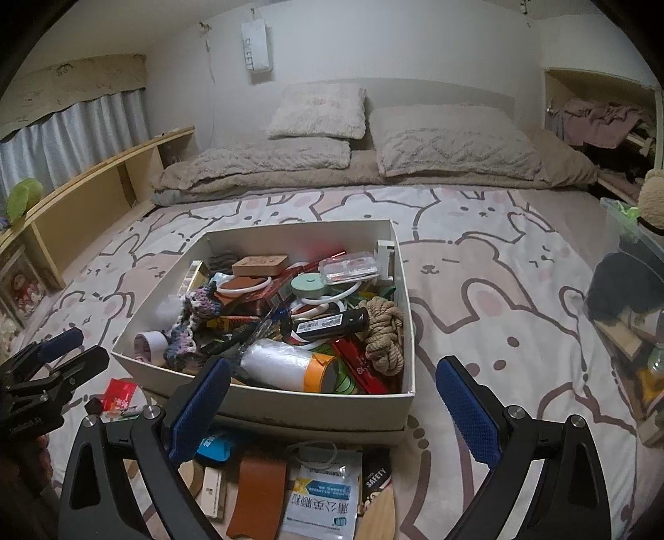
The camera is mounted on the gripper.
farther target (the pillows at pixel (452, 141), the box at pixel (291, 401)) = the pillows
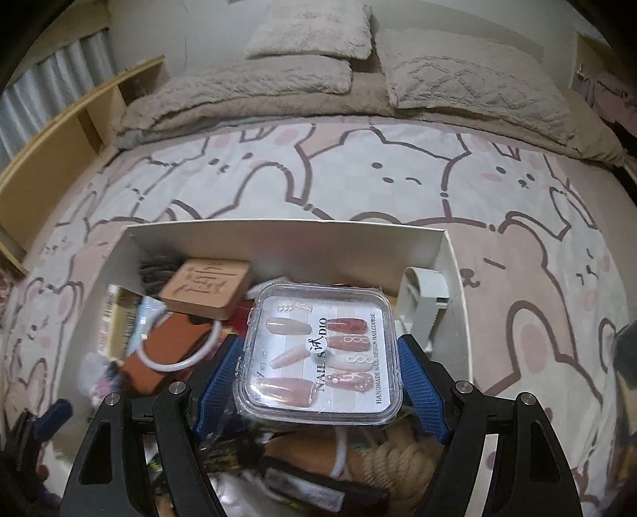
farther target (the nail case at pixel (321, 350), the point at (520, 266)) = the point at (520, 266)
